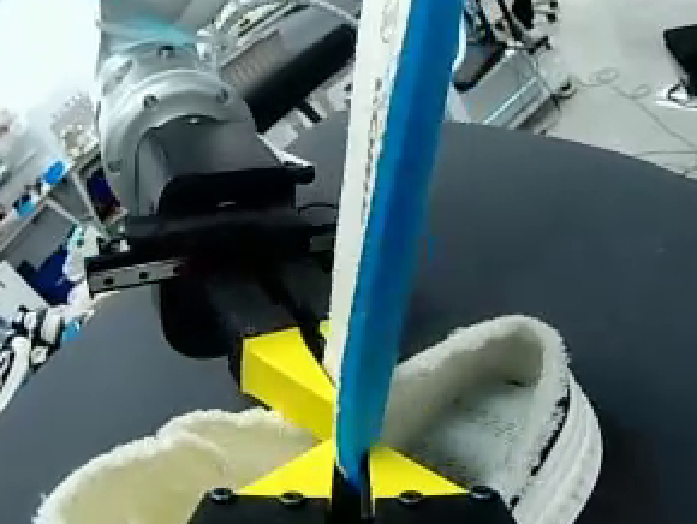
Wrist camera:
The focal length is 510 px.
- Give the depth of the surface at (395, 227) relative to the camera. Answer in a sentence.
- It's 8.4 cm away.
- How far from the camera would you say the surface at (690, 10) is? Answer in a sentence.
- I'd estimate 185.6 cm.
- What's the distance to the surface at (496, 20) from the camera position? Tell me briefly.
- Looks like 236.0 cm.
